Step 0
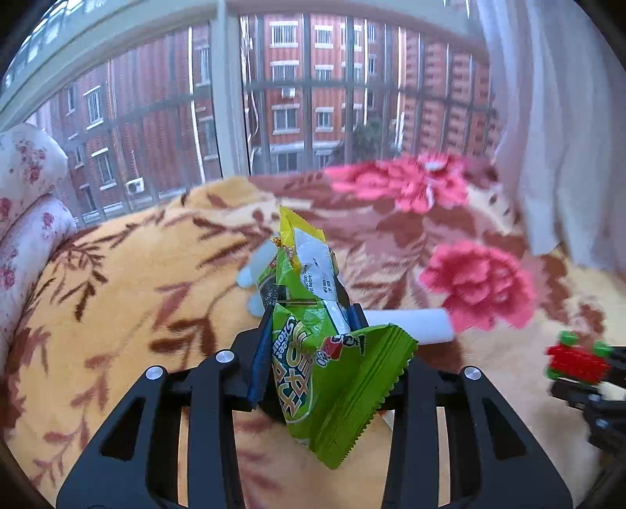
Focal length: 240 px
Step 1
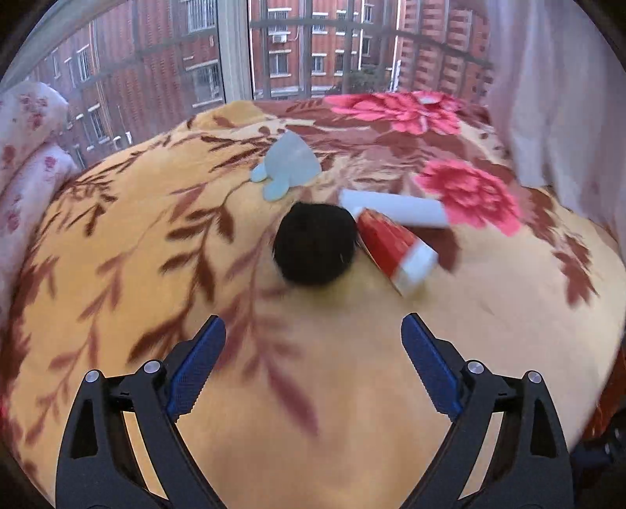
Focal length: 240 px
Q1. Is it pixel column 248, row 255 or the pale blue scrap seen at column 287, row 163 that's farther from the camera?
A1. pale blue scrap seen at column 287, row 163

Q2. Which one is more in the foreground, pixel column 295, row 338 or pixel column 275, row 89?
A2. pixel column 295, row 338

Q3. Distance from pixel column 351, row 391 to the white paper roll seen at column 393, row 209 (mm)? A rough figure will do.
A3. 170

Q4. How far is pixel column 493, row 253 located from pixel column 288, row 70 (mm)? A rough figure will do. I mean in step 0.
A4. 574

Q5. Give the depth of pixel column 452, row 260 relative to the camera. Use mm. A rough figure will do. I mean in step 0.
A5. 293

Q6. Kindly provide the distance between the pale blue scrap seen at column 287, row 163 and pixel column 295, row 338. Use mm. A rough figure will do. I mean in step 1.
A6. 182

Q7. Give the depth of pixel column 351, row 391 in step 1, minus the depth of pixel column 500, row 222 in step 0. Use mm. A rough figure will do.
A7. -245

